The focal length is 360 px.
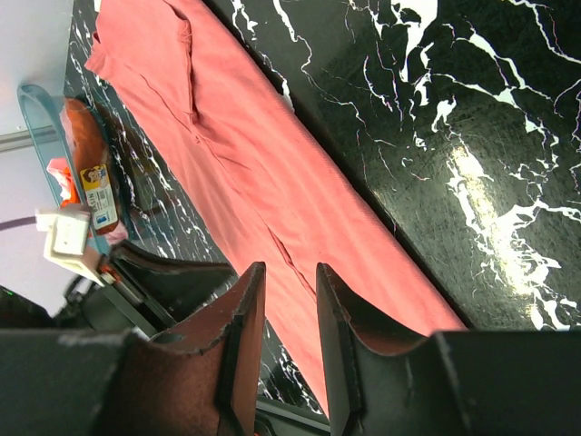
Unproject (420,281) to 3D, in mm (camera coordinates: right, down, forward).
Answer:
(96, 45, 269)

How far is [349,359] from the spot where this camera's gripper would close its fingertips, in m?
0.085

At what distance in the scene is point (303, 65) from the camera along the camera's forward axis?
279mm

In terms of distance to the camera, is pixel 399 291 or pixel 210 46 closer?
pixel 399 291

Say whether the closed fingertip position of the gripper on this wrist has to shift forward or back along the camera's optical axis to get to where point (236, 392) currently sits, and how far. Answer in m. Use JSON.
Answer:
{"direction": "back", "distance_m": 0.075}

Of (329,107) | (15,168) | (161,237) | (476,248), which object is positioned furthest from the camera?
(15,168)

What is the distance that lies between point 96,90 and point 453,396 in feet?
2.376

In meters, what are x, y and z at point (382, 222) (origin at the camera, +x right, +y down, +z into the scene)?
(0.070, 0.000, 0.283)

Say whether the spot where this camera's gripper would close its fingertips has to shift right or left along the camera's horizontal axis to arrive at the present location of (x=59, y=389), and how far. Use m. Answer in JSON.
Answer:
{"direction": "left", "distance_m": 0.019}

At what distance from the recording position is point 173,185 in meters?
0.533

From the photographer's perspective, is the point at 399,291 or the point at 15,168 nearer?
the point at 399,291

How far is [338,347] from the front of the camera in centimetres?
7.7

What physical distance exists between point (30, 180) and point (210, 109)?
0.707m

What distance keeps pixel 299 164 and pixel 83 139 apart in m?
0.505

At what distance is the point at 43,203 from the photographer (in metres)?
0.838

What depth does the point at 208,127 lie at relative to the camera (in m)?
0.384

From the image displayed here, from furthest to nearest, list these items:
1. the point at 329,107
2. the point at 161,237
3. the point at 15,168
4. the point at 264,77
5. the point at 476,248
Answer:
the point at 15,168, the point at 161,237, the point at 264,77, the point at 329,107, the point at 476,248

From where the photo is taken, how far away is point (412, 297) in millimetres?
280

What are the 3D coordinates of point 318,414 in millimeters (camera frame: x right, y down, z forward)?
(33, 264, 484)

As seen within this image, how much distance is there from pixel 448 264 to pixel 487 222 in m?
0.045

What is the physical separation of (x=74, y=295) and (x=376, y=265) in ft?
0.957

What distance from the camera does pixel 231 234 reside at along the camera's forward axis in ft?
1.475

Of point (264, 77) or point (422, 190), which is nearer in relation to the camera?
point (422, 190)

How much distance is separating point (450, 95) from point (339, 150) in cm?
9.5

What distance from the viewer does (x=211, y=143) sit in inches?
15.21

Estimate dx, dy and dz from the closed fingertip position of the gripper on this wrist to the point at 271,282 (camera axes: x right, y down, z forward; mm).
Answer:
(-24, 51, 261)

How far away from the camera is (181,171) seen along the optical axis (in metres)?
0.480
